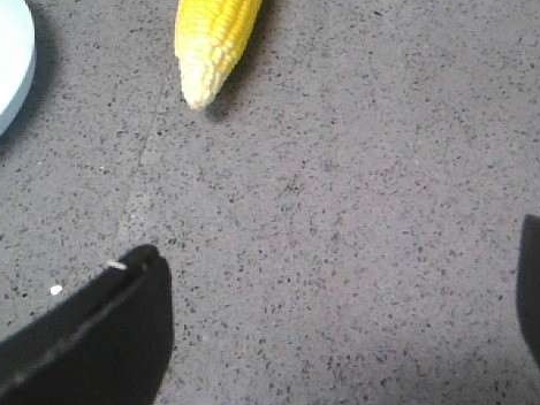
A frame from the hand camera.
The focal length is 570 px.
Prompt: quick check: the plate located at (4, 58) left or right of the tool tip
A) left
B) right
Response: A

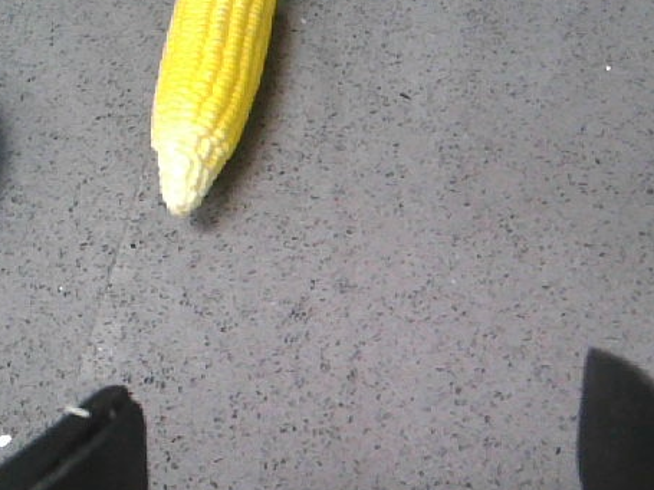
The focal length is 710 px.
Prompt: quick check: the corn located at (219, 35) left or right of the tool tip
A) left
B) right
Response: A

